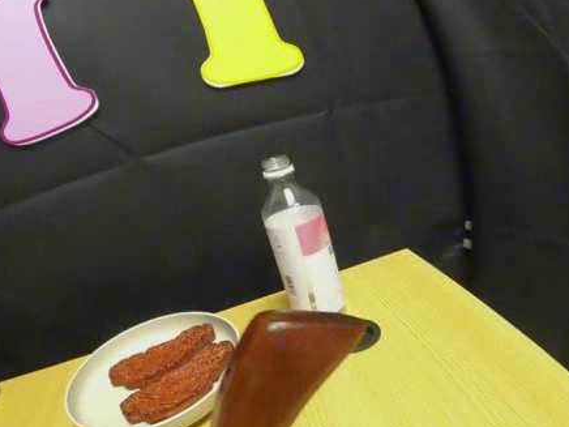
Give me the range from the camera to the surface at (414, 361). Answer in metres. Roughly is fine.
Approximately 0.32 m.
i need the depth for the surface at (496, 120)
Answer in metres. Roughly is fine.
It's 0.64 m away.
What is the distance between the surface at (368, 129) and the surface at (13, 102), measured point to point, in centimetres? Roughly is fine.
The distance is about 54 cm.
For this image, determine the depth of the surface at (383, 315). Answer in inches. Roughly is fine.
The depth is 16 in.
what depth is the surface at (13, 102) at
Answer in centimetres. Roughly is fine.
Close to 49 cm.
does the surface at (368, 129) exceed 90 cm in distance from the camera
No
